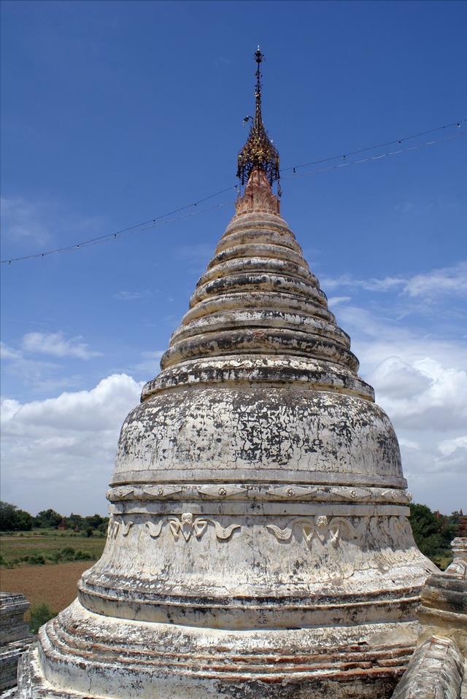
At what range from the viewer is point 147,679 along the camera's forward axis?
19.8 feet

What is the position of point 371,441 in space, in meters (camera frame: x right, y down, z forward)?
(1.93, 1.29, 7.92)

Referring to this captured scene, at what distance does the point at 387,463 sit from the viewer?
8086 millimetres

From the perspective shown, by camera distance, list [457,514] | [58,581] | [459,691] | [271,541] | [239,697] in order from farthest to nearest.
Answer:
[58,581] → [457,514] → [271,541] → [239,697] → [459,691]

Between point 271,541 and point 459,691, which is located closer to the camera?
point 459,691

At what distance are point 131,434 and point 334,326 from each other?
12.9 feet

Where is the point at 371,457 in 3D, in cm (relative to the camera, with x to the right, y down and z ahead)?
(192, 150, 783)

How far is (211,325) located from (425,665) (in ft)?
18.9

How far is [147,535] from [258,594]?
174 cm

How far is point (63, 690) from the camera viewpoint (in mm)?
6562

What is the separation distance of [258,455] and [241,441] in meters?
0.28

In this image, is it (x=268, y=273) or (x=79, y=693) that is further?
(x=268, y=273)

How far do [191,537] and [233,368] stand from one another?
7.92 ft

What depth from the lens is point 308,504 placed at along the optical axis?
7.03 metres

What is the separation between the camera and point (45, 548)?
214 ft

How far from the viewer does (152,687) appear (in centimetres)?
601

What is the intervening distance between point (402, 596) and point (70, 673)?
13.3 ft

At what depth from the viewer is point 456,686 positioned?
473 cm

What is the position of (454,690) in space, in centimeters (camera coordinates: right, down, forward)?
(183, 282, 466)

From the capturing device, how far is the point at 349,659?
6133mm

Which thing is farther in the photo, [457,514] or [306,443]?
[457,514]

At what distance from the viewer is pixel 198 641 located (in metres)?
6.27

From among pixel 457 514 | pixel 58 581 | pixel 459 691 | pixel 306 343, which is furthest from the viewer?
pixel 58 581
